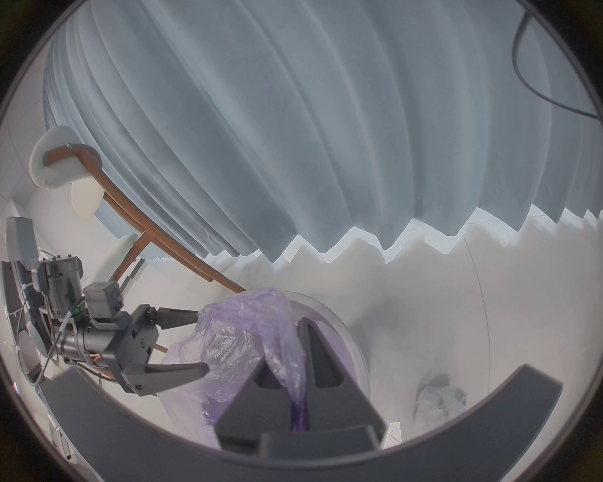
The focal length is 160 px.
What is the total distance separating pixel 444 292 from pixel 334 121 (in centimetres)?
43.5

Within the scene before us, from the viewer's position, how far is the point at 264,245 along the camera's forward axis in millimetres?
532

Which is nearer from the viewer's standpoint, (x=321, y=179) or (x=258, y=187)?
(x=321, y=179)

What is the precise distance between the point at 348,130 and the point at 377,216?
0.643 ft

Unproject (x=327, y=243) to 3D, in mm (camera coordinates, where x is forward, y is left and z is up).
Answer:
(484, -81, -4)

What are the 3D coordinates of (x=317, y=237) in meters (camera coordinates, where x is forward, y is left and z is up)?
(0.470, -0.051, 0.013)

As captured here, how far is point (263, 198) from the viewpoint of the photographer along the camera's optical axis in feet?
1.560

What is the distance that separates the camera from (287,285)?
515mm

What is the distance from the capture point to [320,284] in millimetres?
459

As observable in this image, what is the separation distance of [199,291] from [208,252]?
25.3 cm

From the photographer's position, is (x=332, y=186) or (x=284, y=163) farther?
(x=332, y=186)

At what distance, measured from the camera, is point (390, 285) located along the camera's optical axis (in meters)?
0.368

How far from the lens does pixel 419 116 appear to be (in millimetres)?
196

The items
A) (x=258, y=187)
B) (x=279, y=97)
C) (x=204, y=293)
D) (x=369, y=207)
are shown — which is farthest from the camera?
(x=204, y=293)

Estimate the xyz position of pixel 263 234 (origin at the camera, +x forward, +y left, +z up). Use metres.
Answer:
(0.516, 0.118, 0.025)

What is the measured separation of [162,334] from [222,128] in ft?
3.431

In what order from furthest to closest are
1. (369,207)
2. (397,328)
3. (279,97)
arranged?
(369,207), (397,328), (279,97)

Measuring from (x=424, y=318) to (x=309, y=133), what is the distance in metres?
0.473

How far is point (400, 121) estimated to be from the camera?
219 millimetres

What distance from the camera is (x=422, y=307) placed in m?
0.298

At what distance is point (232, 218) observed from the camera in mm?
445

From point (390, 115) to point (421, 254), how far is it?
346 millimetres

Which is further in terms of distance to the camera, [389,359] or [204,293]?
[204,293]
